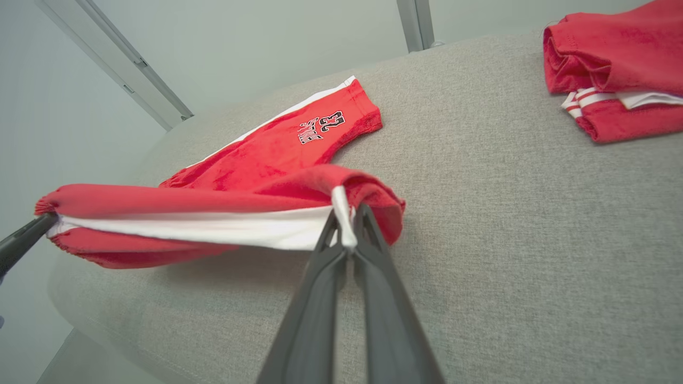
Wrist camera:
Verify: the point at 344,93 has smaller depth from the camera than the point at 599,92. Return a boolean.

False

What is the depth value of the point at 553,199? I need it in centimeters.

Roughly 17.0cm

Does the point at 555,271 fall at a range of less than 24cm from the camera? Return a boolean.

True

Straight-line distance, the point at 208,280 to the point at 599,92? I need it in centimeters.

Roughly 36.9cm

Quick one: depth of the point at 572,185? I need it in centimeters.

Roughly 17.0cm

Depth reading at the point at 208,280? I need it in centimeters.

Roughly 26.3cm

